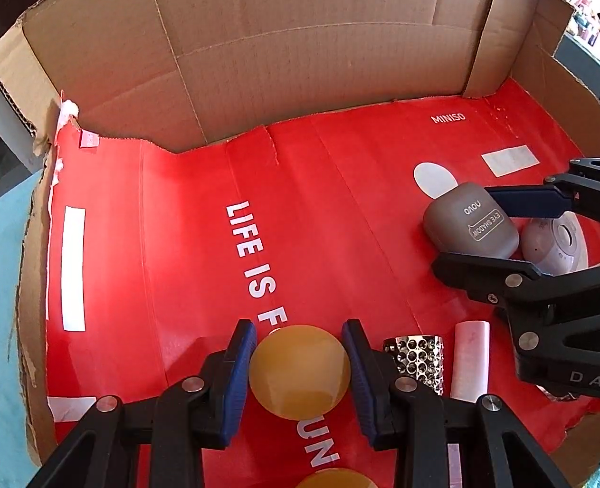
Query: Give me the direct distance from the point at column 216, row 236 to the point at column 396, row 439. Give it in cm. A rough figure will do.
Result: 12cm.
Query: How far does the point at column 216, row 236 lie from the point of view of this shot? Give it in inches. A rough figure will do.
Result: 6in.
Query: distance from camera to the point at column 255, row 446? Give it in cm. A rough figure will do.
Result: 10cm.
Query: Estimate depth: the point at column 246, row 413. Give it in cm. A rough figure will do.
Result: 11cm.
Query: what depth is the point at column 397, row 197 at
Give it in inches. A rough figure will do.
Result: 6in.
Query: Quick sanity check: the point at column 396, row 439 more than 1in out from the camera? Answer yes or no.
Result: Yes.
